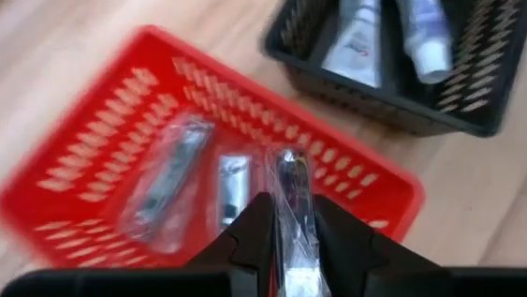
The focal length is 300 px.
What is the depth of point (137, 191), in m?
0.176
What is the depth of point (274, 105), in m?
0.137
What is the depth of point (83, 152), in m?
0.151
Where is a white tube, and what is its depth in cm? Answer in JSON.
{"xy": [427, 36], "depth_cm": 17.4}
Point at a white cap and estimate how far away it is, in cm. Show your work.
Pixel: (431, 54)
Endpoints: (427, 41), (439, 81)
Size in pixels = sqrt((439 - 427)^2 + (81 - 41)^2) = 42 px
Physical size: about 2.4 cm
Distance from the camera = focal length * physical size / size in pixels = 300 * 2.4 / 42 = 17.1 cm
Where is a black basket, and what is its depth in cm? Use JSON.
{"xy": [461, 104], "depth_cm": 15.6}
